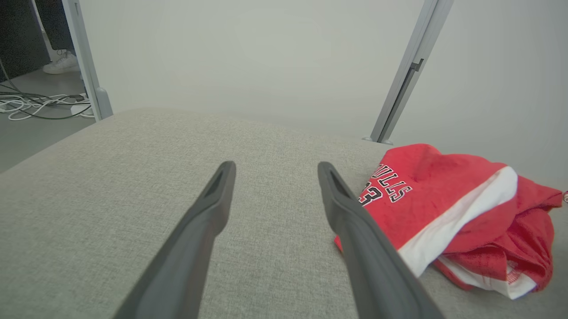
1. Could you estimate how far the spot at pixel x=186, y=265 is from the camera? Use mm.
Somewhere near 61 millimetres.
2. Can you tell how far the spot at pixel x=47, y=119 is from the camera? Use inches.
40.6 inches.
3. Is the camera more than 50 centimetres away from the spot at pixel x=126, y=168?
No
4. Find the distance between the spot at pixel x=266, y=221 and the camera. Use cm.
The spot at pixel x=266, y=221 sits about 22.5 centimetres away.
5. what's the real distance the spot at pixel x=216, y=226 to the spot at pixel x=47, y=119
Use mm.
About 1506 millimetres apart.
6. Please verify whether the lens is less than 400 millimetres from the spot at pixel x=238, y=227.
Yes
